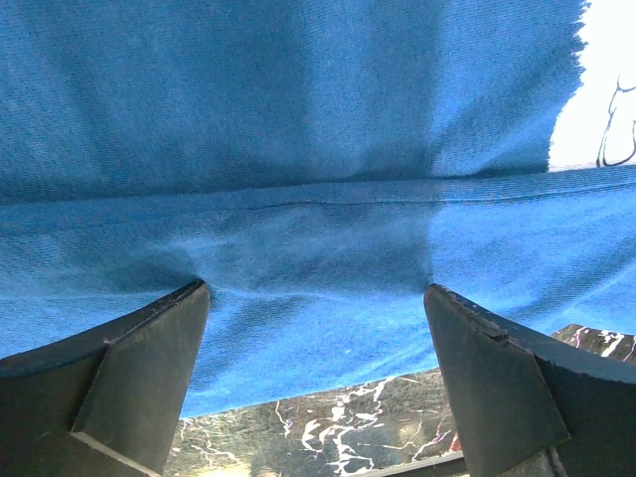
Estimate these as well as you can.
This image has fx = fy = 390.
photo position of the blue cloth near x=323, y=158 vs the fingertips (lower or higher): Higher.
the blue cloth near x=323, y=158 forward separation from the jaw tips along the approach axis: 2.0 cm.
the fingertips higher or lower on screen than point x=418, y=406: Higher.
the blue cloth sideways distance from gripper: Right: 0.3 cm.
